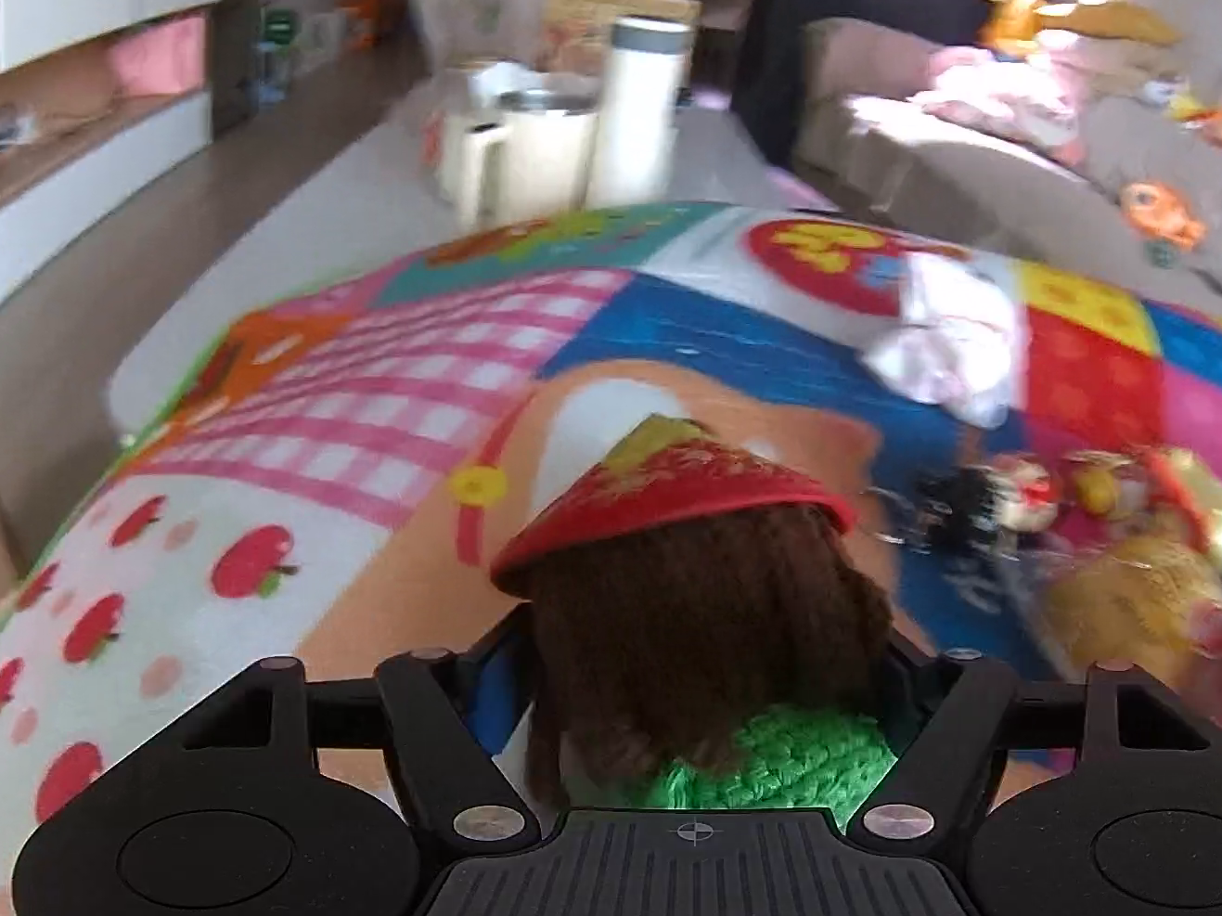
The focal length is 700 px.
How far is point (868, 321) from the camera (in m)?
0.330
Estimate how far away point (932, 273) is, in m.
0.271
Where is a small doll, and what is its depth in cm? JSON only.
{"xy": [708, 625], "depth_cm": 11.3}
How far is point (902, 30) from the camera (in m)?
1.833
